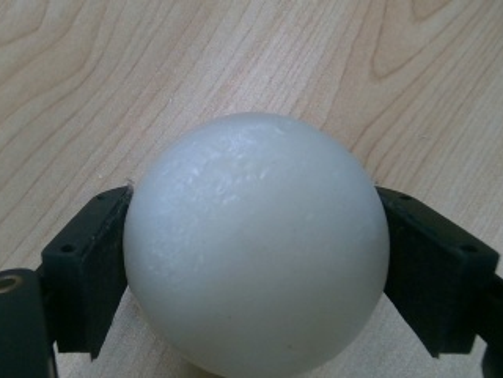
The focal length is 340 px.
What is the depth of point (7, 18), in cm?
13.0
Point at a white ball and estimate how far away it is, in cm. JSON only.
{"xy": [257, 229], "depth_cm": 7.0}
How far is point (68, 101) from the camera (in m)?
0.124
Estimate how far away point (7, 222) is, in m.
0.117
